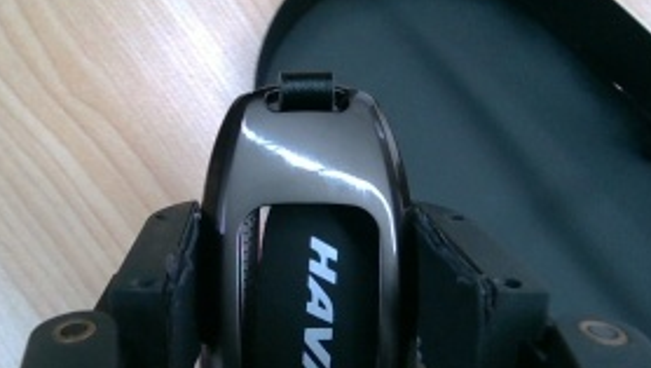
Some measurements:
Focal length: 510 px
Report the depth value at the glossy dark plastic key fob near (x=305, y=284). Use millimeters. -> I'd say 85 millimeters.
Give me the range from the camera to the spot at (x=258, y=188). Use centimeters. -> Around 8.7 centimeters.
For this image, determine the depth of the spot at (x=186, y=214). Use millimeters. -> It's roughly 90 millimeters from the lens.
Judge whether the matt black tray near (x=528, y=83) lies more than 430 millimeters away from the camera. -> Nope
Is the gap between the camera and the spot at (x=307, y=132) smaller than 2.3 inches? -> Nope
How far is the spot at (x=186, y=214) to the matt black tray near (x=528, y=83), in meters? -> Just about 0.199 meters.
